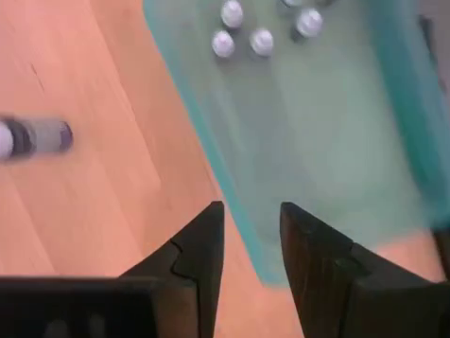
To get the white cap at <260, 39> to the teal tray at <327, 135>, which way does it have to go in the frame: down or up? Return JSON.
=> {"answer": "down"}
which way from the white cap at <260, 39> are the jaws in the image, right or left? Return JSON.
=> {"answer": "left"}
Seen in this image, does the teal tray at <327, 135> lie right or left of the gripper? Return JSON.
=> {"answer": "right"}
